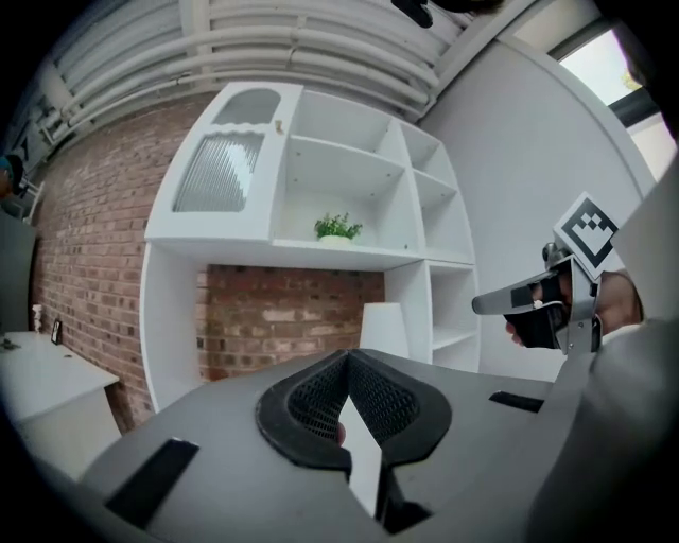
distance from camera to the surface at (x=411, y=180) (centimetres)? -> ~47.4 centimeters.
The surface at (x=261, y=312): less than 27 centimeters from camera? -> No.
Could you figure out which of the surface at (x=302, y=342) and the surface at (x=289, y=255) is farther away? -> The surface at (x=302, y=342).
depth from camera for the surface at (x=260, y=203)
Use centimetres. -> ~29.4 centimeters.
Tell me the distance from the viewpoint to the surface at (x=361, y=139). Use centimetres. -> ~65.0 centimeters.
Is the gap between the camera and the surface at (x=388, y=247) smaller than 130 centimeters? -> Yes.
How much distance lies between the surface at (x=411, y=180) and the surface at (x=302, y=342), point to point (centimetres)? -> ~69.7 centimeters.
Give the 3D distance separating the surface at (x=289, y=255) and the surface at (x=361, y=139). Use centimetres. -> ~69.0 centimeters.
